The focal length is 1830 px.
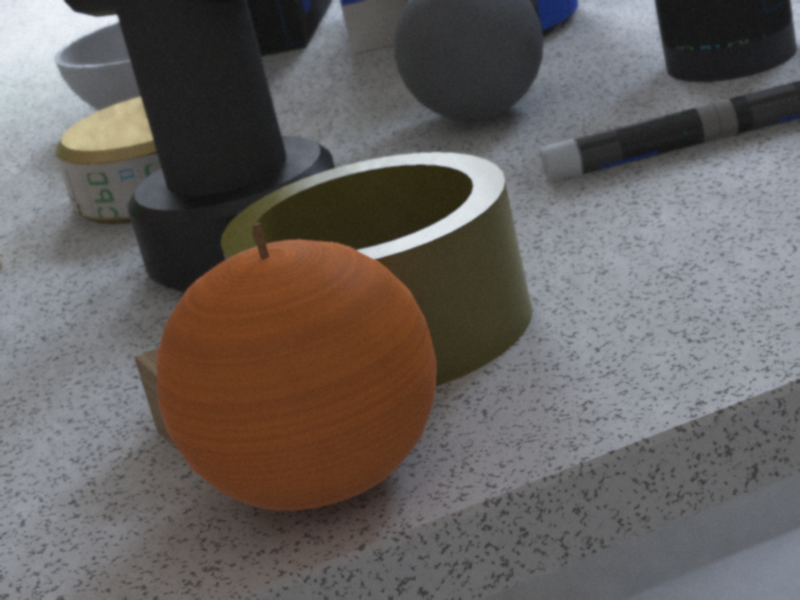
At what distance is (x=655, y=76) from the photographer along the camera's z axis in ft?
2.72

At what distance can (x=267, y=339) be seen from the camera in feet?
1.61

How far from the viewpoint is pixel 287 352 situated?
0.49 m

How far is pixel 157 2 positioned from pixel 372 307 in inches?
8.70

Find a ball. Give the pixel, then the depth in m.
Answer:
(468,54), 0.787 m

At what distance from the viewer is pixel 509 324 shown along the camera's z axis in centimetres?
59.9

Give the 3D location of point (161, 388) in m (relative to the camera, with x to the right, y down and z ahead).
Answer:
(-0.067, 0.025, 0.514)

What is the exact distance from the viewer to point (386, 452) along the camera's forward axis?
506 mm

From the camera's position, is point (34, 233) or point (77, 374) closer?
point (77, 374)

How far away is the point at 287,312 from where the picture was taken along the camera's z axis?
493mm

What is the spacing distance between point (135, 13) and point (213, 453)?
0.776 feet

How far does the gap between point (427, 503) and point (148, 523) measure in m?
0.09

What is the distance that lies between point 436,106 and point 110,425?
0.846 feet

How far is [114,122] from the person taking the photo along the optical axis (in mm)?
827

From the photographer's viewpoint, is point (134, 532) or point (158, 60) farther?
point (158, 60)

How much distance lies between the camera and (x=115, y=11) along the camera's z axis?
69.4 cm

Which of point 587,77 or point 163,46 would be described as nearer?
point 163,46

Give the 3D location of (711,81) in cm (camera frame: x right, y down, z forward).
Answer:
(13.7, -9.6, 80.3)
